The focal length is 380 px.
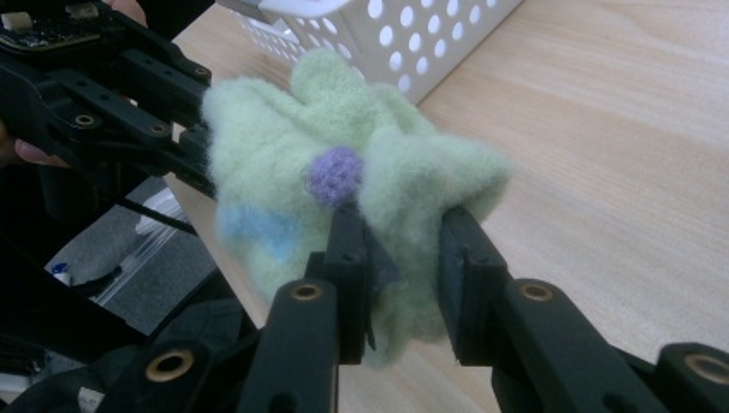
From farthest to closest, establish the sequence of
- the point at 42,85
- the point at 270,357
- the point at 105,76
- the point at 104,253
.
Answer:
the point at 104,253
the point at 105,76
the point at 42,85
the point at 270,357

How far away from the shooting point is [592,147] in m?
0.169

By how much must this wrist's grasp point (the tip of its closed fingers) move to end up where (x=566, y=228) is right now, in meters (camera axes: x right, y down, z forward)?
(0.075, 0.002, 0.042)

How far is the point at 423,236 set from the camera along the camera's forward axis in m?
0.090

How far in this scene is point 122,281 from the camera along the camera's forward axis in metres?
1.314

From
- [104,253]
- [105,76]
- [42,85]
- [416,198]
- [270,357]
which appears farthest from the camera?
[104,253]

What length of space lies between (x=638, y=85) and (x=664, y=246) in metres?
0.084

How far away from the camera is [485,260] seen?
0.071m

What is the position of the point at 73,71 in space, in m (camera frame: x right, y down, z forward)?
(-0.113, -0.053, 0.144)

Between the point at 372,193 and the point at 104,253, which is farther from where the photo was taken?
the point at 104,253

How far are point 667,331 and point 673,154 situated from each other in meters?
0.074

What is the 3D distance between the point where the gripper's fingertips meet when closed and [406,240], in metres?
0.023

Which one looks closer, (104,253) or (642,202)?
(642,202)

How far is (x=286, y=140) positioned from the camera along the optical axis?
101 mm

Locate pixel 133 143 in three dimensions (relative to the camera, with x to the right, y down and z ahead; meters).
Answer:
(-0.086, -0.023, 0.138)

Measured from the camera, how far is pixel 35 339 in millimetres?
393

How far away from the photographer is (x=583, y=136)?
6.81 inches

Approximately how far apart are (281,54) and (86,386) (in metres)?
0.310

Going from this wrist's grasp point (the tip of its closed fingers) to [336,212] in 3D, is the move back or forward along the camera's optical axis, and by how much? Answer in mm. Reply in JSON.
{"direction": "back", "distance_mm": 19}

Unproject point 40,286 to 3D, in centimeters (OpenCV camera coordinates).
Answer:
(-33.8, 8.4, 38.8)

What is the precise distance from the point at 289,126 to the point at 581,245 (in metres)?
0.123

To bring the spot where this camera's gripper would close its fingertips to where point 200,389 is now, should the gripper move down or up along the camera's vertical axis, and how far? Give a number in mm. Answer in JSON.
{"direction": "down", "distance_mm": 19}

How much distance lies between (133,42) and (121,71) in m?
0.018

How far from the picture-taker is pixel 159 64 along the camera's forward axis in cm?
17.1

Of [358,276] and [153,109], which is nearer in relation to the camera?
[358,276]

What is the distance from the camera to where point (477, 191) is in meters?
0.094
